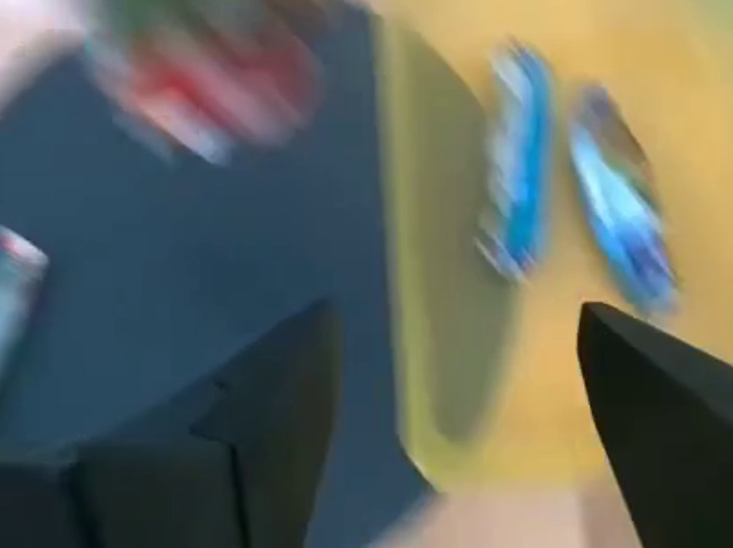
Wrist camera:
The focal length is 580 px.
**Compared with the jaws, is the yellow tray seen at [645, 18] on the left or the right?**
right

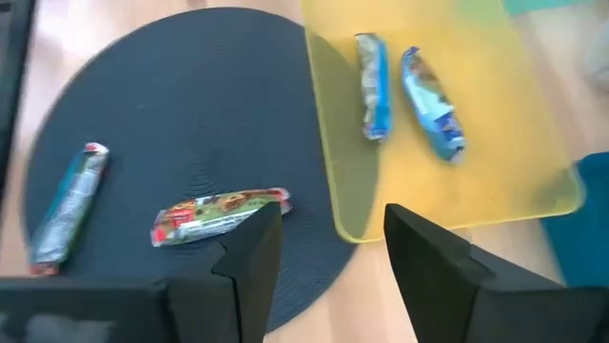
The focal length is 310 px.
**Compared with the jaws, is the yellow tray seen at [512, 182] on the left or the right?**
right

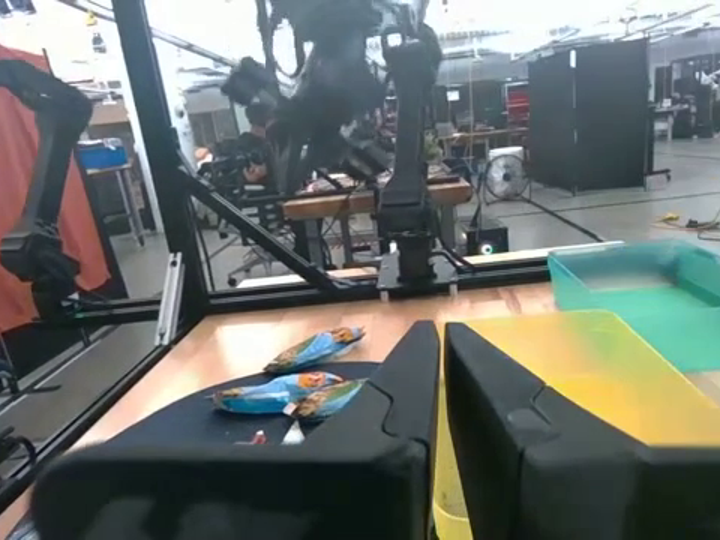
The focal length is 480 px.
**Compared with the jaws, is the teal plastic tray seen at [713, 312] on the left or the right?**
right

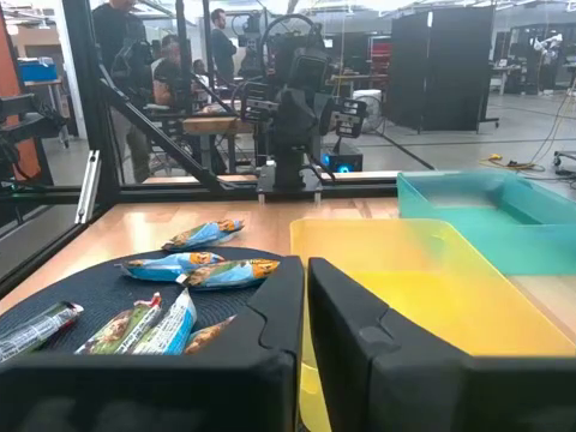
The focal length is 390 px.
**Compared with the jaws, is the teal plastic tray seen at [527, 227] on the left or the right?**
right

